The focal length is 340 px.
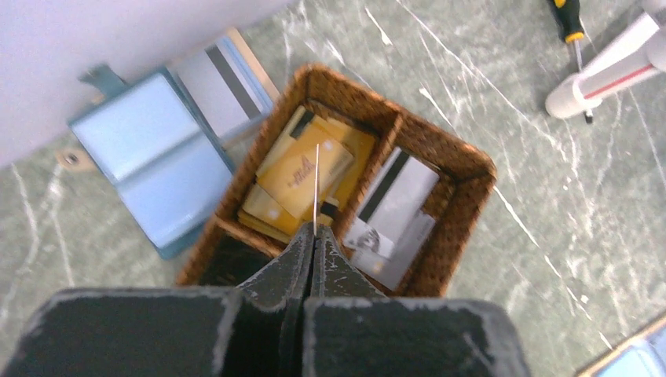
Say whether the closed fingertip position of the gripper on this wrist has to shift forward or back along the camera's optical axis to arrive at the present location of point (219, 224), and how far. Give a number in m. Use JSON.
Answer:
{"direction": "forward", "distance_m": 0.105}

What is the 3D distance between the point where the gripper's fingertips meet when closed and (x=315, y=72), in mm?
181

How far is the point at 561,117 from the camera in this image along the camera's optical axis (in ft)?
1.20

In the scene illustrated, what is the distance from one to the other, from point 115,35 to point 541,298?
1.556 ft

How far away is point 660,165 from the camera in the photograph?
0.39 metres

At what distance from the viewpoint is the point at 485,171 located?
291 millimetres

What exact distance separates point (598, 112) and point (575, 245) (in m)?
0.16

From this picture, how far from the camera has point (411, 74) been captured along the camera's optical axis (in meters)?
0.37

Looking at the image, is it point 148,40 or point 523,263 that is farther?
point 523,263

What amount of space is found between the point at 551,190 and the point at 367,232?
21.6 cm

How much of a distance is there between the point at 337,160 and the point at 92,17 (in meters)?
0.23

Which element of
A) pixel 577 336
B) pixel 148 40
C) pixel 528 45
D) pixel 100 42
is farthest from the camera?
pixel 528 45

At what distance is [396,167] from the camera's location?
0.35 meters

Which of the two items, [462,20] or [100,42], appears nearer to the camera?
[100,42]

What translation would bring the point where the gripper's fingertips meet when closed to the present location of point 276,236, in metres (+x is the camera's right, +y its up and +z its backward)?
(-0.048, -0.027, -0.180)

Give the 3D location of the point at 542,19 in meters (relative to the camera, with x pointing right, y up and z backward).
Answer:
(0.251, 0.205, -0.400)

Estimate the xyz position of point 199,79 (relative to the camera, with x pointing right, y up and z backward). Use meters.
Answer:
(-0.134, 0.112, -0.341)

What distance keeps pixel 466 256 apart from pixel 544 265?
89 millimetres

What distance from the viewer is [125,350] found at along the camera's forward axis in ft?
0.10

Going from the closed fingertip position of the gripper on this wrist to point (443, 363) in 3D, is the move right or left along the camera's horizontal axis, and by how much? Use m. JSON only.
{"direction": "right", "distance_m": 0.016}

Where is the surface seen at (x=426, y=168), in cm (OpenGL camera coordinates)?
(9.9, 2.3, -35.5)

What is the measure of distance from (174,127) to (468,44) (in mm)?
331

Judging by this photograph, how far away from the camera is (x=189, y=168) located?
322 millimetres

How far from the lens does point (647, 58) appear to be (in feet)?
0.86

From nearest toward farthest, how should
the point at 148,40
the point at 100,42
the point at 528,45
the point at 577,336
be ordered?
the point at 100,42
the point at 148,40
the point at 577,336
the point at 528,45

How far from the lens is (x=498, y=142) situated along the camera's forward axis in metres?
0.38

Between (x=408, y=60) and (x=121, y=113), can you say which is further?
(x=408, y=60)
